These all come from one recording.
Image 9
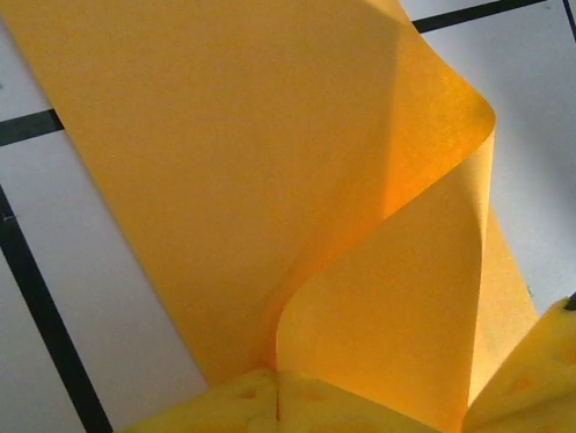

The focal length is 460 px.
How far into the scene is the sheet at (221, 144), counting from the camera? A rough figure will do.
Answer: 10 cm
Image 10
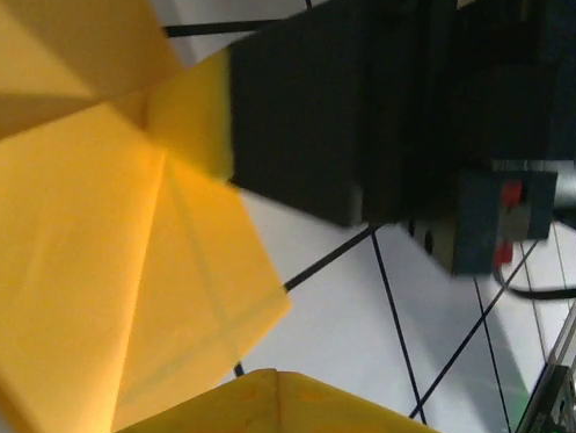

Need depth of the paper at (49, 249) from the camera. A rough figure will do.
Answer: 11 cm
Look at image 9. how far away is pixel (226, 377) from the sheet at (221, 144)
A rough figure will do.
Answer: 5 cm
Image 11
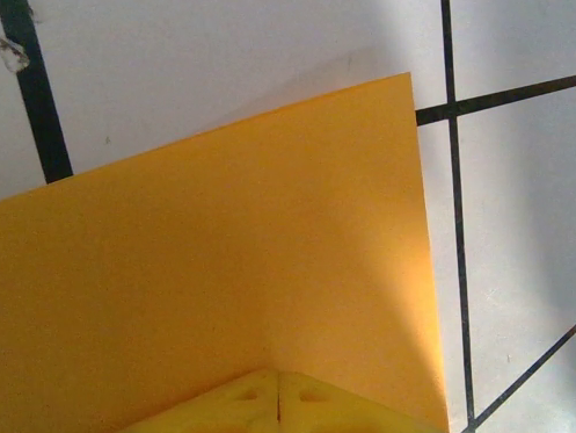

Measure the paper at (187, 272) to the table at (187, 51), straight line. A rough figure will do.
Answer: 4 cm
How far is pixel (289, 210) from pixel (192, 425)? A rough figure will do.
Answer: 4 cm
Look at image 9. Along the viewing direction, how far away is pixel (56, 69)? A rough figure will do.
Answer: 8 cm
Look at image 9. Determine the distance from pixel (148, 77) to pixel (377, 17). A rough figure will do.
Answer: 7 cm
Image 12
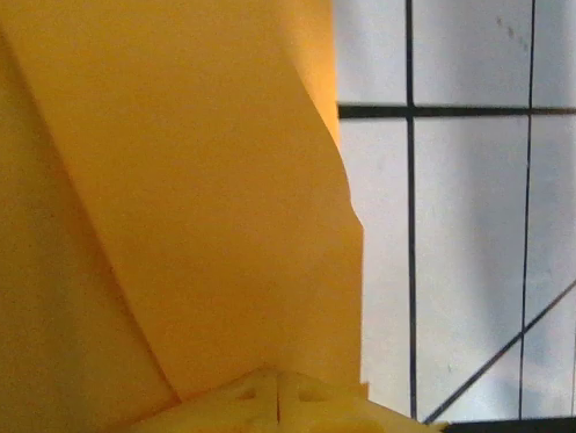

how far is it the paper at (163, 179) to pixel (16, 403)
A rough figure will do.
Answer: 4 cm
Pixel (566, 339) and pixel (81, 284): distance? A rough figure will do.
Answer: 29 cm
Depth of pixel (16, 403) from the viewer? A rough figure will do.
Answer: 6 cm
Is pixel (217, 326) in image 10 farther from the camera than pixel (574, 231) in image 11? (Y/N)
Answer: N
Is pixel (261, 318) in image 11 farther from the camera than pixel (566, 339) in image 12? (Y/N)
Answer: N
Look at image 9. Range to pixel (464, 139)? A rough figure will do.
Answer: 14 cm
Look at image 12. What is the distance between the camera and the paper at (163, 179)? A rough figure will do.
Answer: 7 cm
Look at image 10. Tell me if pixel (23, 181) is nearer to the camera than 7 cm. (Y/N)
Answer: N
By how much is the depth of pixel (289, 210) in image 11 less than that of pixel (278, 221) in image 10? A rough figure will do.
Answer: 9 cm
